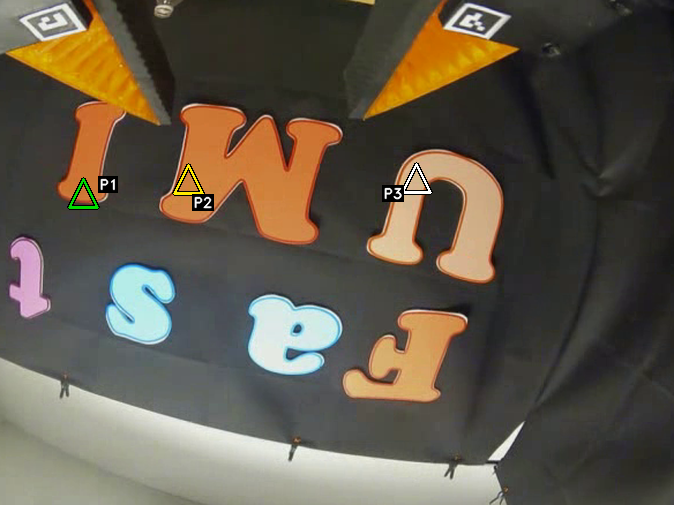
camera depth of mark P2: 58.4 cm
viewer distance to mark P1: 55.4 cm
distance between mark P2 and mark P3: 39.0 cm
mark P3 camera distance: 60.6 cm
